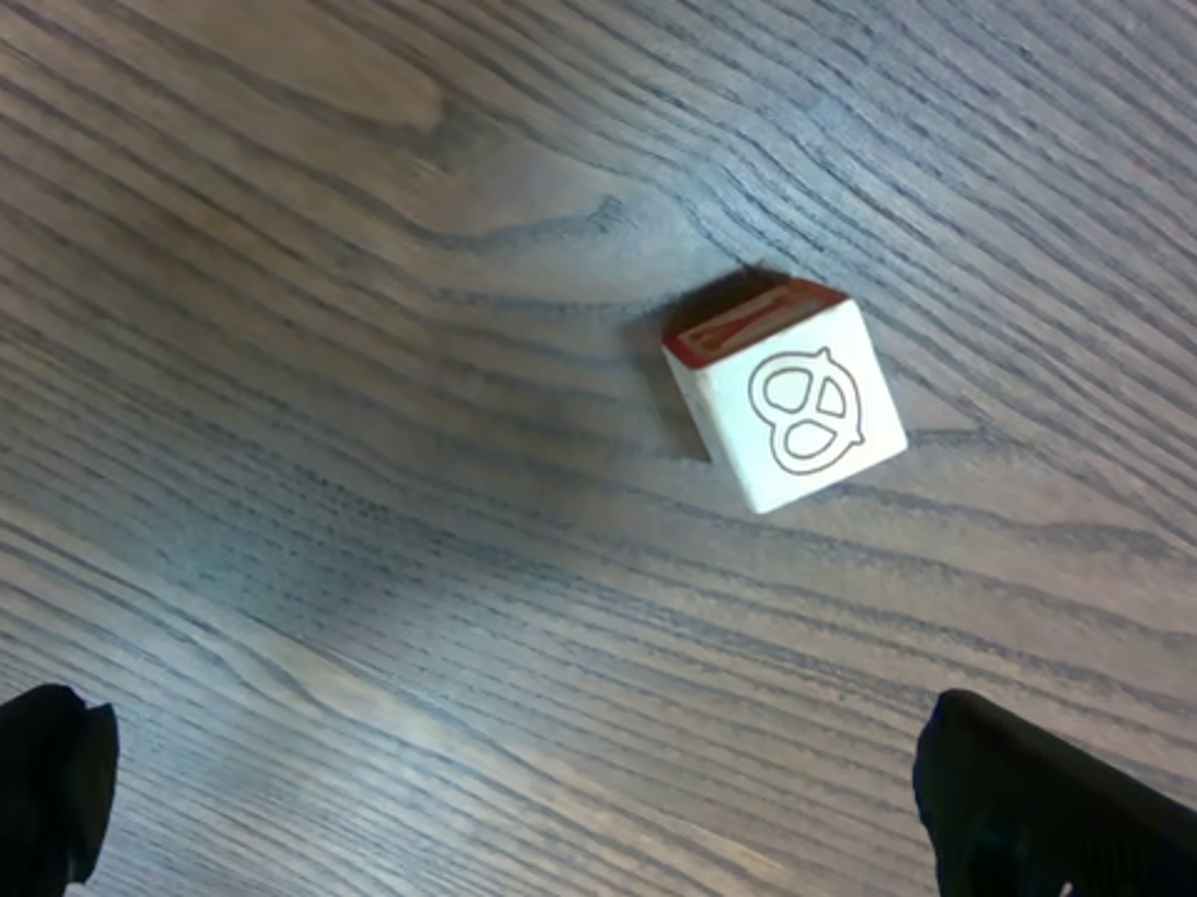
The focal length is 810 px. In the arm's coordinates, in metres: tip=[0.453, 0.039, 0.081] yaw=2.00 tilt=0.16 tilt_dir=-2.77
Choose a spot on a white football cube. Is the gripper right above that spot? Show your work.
White football cube: at (774, 365)
Spot straight below the gripper: (480, 488)
Offset right in the picture ≈ 0.050 m
Offset up in the picture ≈ 0.033 m
Picture right, in the arm's axes = (cos(yaw), sin(yaw)) = (cos(2.00), sin(2.00)) = (-0.416, 0.909)
Picture up, in the arm's axes = (-sin(yaw), cos(yaw)) = (-0.909, -0.416)
Move = offset right × picture right + offset up × picture up = 0.050 × (-0.416, 0.909) + 0.033 × (-0.909, -0.416) = (-0.051, 0.032) m
New position = tip + move = (0.453, 0.039) + (-0.051, 0.032) = (0.402, 0.071) m
Distance to move = √((-0.051)² + 0.032²) = 0.060 m
Lined up (within 0.02 m)? 0.060 ≥ 0.02, so no
